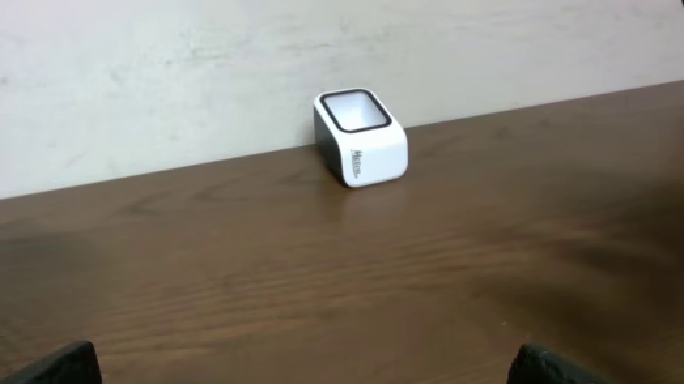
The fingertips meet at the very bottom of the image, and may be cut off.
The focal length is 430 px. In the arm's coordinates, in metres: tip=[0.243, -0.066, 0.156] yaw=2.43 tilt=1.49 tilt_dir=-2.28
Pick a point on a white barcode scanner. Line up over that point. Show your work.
White barcode scanner: at (360, 135)
Where the gripper would land: below the image
Offset right in the image ≈ 0.064 m
Offset up in the image ≈ 0.411 m
Image right, in the arm's axes = (cos(yaw), sin(yaw)) = (cos(2.43), sin(2.43)) = (-0.757, 0.653)
Image up, in the arm's axes = (-sin(yaw), cos(yaw)) = (-0.653, -0.757)
Move = offset right × image right + offset up × image up = 0.064 × (-0.757, 0.653) + 0.411 × (-0.653, -0.757) = (-0.317, -0.269) m
Target = tip + move = (0.243, -0.066) + (-0.317, -0.269) = (-0.074, -0.335) m
Length of the move = √((-0.317)² + (-0.269)²) = 0.416 m
Lined up before moving (within 0.02 m)? 0.416 ≥ 0.02, so no
